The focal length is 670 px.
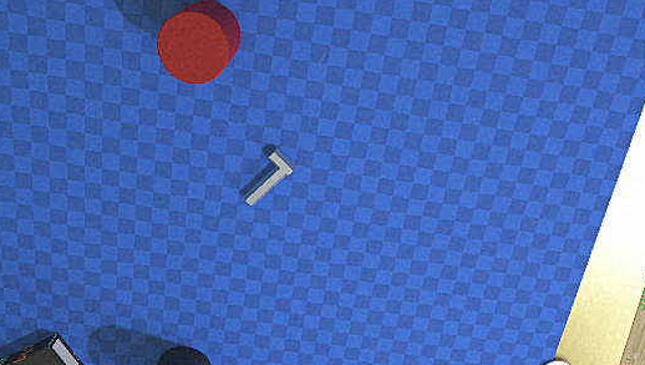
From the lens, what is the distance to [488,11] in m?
0.358

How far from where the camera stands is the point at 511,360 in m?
0.437

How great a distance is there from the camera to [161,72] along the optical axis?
1.225 feet

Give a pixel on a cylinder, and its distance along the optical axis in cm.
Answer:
(198, 41), 32.3 cm

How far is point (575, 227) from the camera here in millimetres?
401

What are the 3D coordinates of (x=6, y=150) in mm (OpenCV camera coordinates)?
(-181, -18, 392)

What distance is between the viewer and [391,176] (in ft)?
1.286

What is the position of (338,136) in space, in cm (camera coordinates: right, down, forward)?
(0.9, -2.6, 38.4)

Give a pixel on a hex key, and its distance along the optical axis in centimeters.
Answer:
(272, 177), 38.6 centimeters

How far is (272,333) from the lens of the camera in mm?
433

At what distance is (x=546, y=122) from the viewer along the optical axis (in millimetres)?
378

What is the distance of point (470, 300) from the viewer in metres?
0.421
